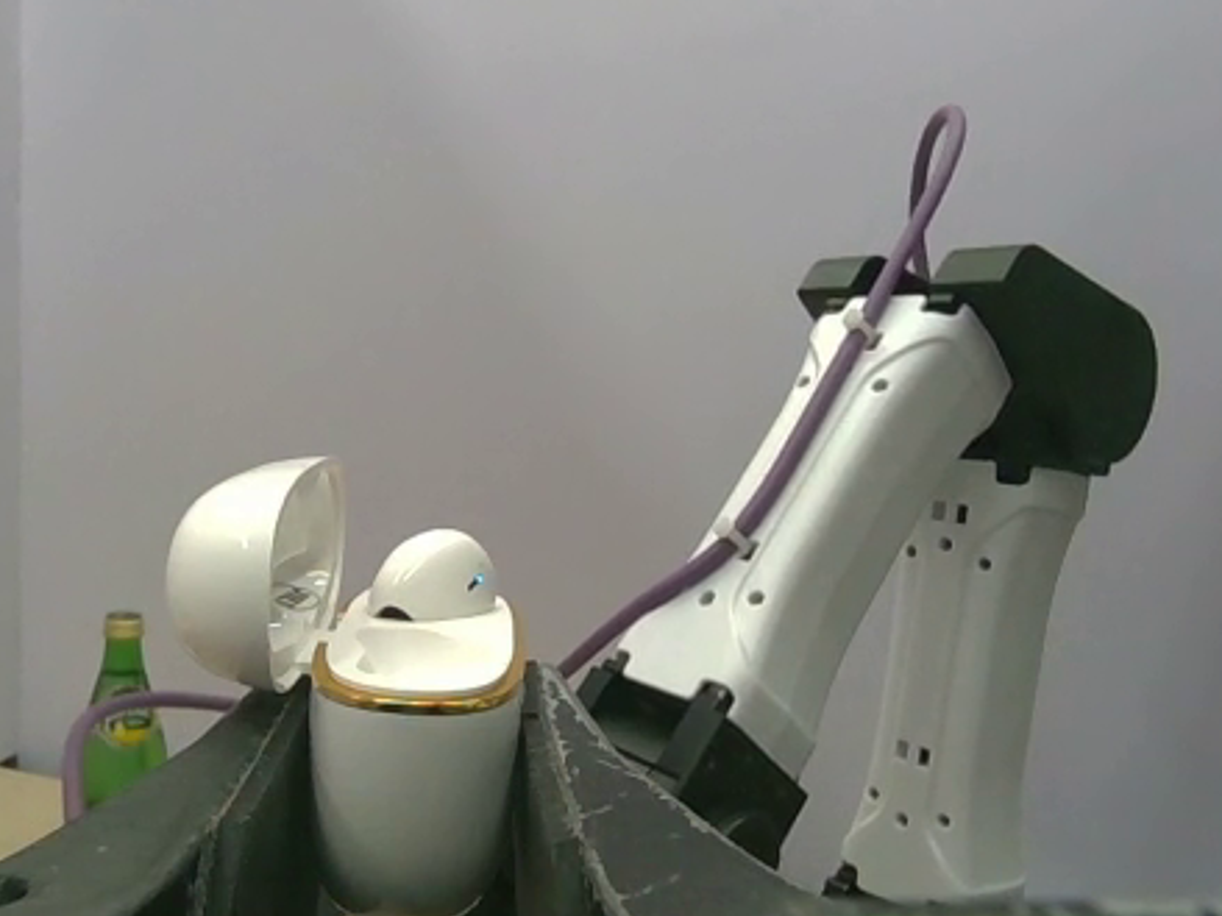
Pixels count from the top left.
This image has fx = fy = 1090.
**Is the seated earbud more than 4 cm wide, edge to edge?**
No

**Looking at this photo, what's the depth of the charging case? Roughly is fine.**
11 cm

